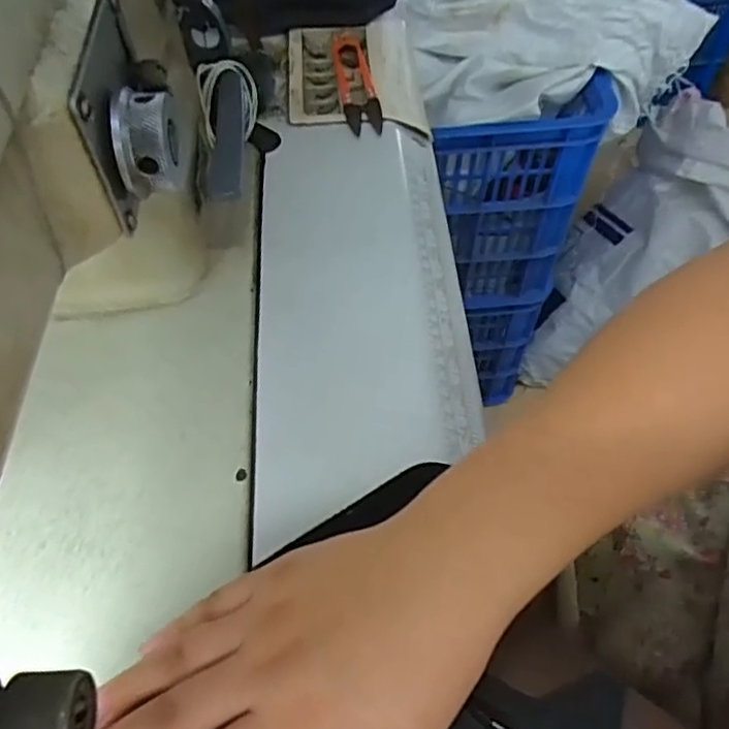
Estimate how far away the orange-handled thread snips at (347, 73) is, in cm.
48.9
